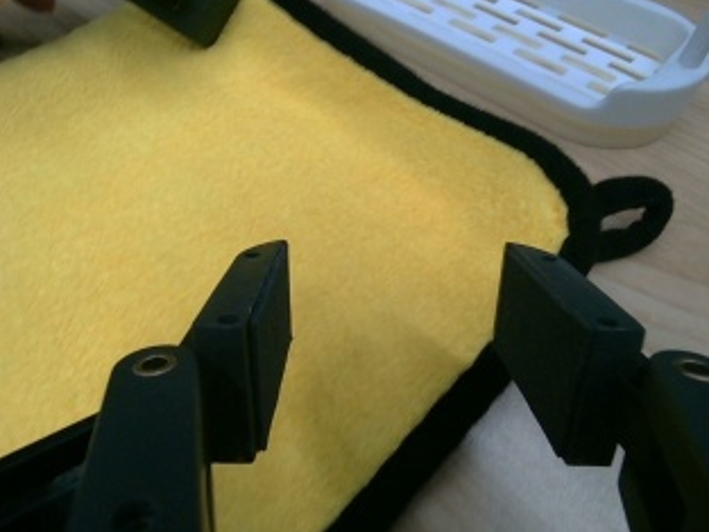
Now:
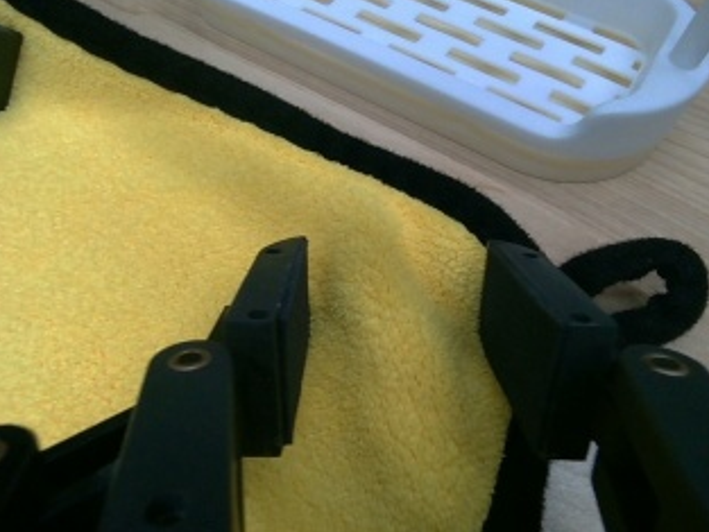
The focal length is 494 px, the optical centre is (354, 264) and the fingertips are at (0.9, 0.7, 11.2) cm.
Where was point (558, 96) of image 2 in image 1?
[594, 85]
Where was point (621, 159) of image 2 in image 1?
[637, 131]
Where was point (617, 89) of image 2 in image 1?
[637, 81]
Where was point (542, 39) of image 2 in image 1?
[587, 49]
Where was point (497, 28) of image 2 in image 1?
[553, 39]
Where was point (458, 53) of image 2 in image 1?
[522, 52]
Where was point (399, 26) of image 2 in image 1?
[481, 32]
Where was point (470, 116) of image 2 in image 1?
[527, 92]
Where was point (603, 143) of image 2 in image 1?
[623, 114]
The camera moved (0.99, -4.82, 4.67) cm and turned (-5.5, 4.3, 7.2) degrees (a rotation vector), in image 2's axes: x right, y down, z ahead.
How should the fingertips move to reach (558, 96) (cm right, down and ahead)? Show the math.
Same point in image 1: (594, 85)
Lens distortion: small
Without the rotation = (594, 85) rotated by (5.5, -4.3, -7.2) degrees = (532, 9)
Disparity in y = 9 - 96 = -87 px
Pixels from centre = 9 - 264 = -255 px
Depth = (focal length · move down - pixels from centre · move ahead) / disparity = (494 · (-4.82) - (-255) · 4.67) / (-87) = (-2381.08 - (-1190.85)) / (-87) = -1190.23 / (-87) = 13.7 cm
Right of the camera = (x - centre x) · depth / focal length = (558 - 354) · 13.7 / 494 = 5.7 cm
Down from the camera = (y - centre y) · depth / focal length = (96 - 264) · 13.7 / 494 = -4.7 cm
Offset = (right, down, depth) - fingertips = (5.7, -4.7, 13.7) - (0.9, 0.7, 11.2) = (4.8, -5.4, 2.5) cm
If I closed now, would that point be between the fingertips? no
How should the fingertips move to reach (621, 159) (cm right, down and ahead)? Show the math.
Same point in image 1: (637, 131)
Lens distortion: small
Without the rotation = (637, 131) rotated by (5.5, -4.3, -7.2) degrees = (577, 52)
Disparity in y = 52 - 159 = -107 px
Pixels from centre = 52 - 264 = -212 px
Depth = (focal length · move down - pixels from centre · move ahead) / disparity = (494 · (-4.82) - (-212) · 4.67) / (-107) = (-2381.08 - (-990.04)) / (-107) = -1391.04 / (-107) = 13.0 cm
Right of the camera = (x - centre x) · depth / focal length = (621 - 354) · 13.0 / 494 = 7.0 cm
Down from the camera = (y - centre y) · depth / focal length = (159 - 264) · 13.0 / 494 = -2.8 cm
Offset = (right, down, depth) - fingertips = (7.0, -2.8, 13.0) - (0.9, 0.7, 11.2) = (6.1, -3.5, 1.8) cm
If I closed now, would that point be between the fingertips? no
